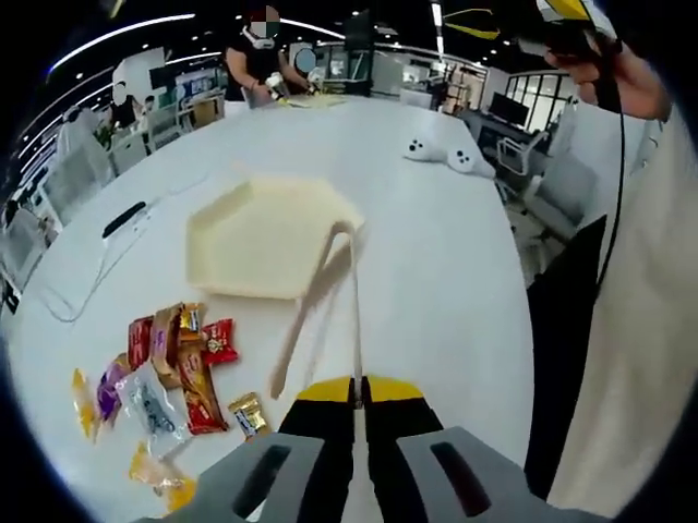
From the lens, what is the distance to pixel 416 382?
0.555 ft

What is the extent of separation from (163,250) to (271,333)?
21.8 cm

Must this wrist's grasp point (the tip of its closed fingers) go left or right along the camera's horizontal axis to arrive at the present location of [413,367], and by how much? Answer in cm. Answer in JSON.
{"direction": "right", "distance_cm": 5.3}

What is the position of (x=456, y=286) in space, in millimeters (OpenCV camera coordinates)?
(115, 21, 243)

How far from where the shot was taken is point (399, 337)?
19.8cm

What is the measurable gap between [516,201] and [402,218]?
2.46 metres

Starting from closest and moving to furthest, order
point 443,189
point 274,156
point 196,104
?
point 443,189, point 274,156, point 196,104

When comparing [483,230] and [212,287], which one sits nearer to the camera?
[212,287]

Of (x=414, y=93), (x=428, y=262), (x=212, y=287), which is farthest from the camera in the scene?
(x=414, y=93)

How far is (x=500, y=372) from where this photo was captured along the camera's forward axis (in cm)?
17.5

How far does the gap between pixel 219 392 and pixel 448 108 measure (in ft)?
18.07

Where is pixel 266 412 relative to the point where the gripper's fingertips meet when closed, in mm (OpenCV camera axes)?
(-64, 60, 18)

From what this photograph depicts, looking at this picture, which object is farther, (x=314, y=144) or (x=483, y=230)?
(x=314, y=144)

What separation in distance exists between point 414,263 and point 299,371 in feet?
0.56

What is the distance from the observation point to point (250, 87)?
0.93 meters

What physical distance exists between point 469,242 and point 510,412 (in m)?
0.23

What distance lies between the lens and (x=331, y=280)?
0.765 ft

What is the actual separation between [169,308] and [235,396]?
0.12 meters

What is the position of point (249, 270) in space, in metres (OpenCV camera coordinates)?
(-0.111, 0.003, 0.227)

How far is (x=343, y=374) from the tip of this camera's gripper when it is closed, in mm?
59

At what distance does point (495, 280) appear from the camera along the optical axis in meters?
0.25

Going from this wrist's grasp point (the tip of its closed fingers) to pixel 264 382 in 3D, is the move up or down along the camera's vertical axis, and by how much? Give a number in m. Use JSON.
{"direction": "down", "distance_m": 0.042}

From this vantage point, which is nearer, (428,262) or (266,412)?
(266,412)

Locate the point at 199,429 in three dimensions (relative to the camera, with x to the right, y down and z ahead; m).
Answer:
(-0.119, 0.124, 0.113)

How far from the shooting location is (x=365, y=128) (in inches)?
25.93

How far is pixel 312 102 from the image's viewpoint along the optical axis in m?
1.01

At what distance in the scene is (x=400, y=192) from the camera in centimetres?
36.9
